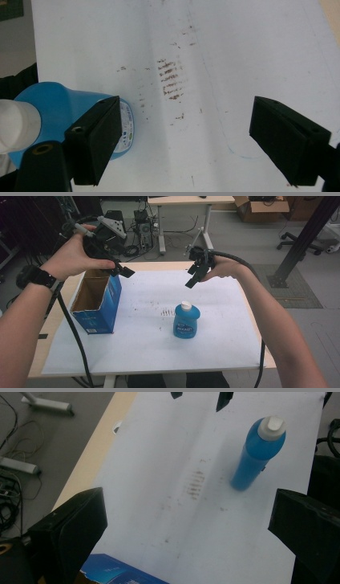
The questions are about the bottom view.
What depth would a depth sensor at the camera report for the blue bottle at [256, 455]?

26.1 cm.

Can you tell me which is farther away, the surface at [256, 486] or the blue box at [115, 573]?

The surface at [256, 486].

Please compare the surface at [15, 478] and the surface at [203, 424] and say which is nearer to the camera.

The surface at [203, 424].

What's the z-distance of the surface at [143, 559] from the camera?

39.0 cm.

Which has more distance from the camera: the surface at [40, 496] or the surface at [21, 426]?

The surface at [21, 426].

